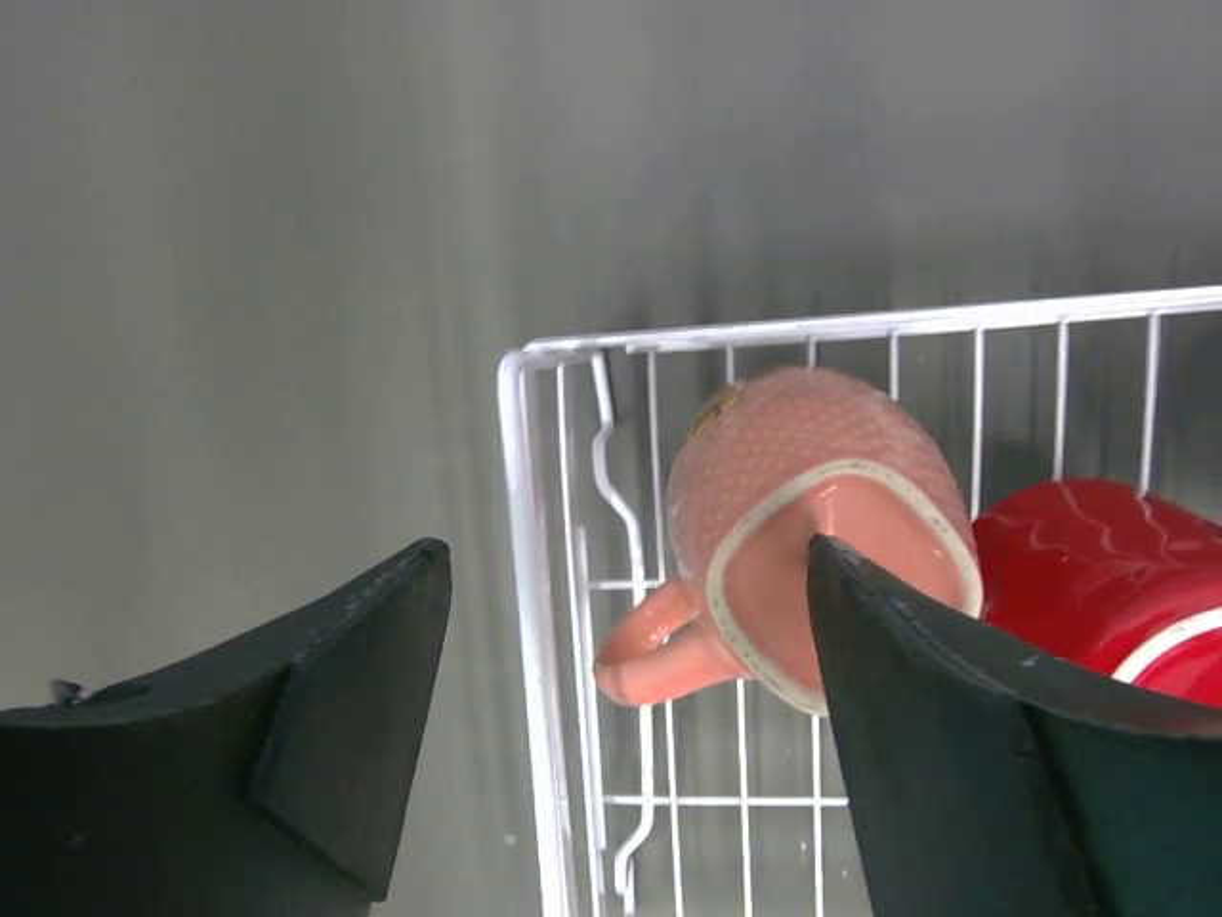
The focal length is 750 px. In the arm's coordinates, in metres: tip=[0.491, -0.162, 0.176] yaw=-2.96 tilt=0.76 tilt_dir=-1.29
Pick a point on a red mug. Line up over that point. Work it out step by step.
Red mug: pixel (1100, 574)
Spot straight below the gripper: (665, 465)
Offset right in the picture ≈ 0.112 m
Offset up in the picture ≈ -0.012 m
Picture right, in the arm's axes = (cos(yaw), sin(yaw)) = (cos(-2.96), sin(-2.96)) = (-0.984, -0.181)
Picture up, in the arm's axes = (-sin(yaw), cos(yaw)) = (0.181, -0.984)
Move = offset right × picture right + offset up × picture up = 0.112 × (-0.984, -0.181) + (-0.012) × (0.181, -0.984) = (-0.112, -0.008) m
Target = tip + move = (0.491, -0.162) + (-0.112, -0.008) = (0.379, -0.170) m
Length of the move = √((-0.112)² + (-0.008)²) = 0.112 m
Lined up before moving (within 0.02 m)? 0.112 ≥ 0.02, so no
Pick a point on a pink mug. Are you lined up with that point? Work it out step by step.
Pink mug: pixel (799, 453)
Spot straight below the gripper: (665, 465)
Offset right in the picture ≈ 0.035 m
Offset up in the picture ≈ 0.020 m
Picture right, in the arm's axes = (cos(yaw), sin(yaw)) = (cos(-2.96), sin(-2.96)) = (-0.984, -0.181)
Picture up, in the arm's axes = (-sin(yaw), cos(yaw)) = (0.181, -0.984)
Move = offset right × picture right + offset up × picture up = 0.035 × (-0.984, -0.181) + 0.020 × (0.181, -0.984) = (-0.031, -0.026) m
Target = tip + move = (0.491, -0.162) + (-0.031, -0.026) = (0.460, -0.188) m
Length of the move = √((-0.031)² + (-0.026)²) = 0.040 m
Lined up (within 0.02 m)? 0.040 ≥ 0.02, so no
